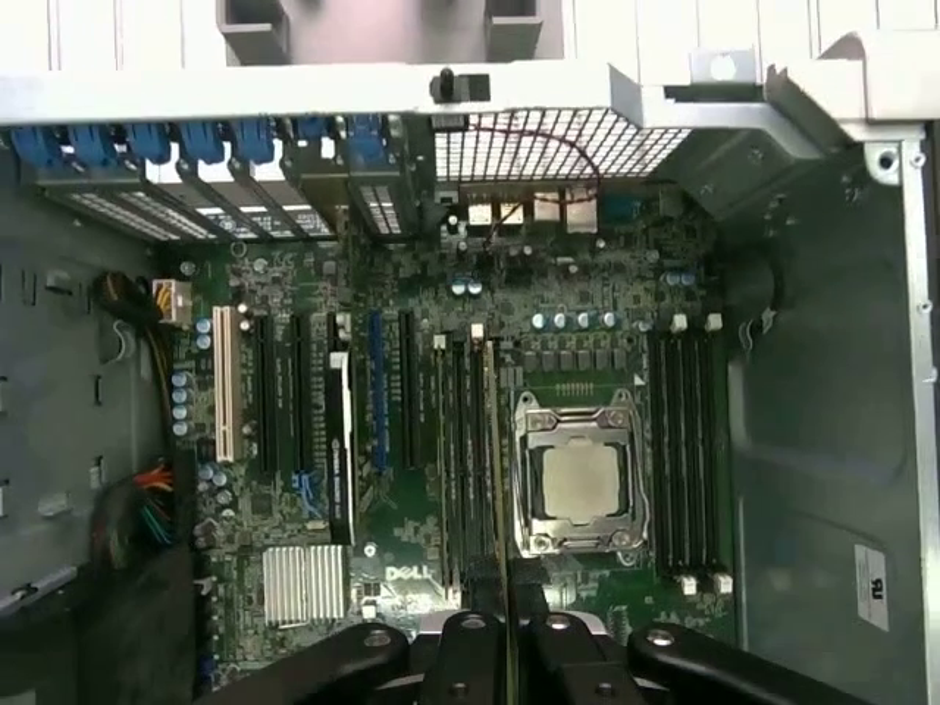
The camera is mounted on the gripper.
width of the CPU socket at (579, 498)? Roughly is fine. 0.07 metres.
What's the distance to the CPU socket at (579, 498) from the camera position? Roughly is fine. 0.33 metres.
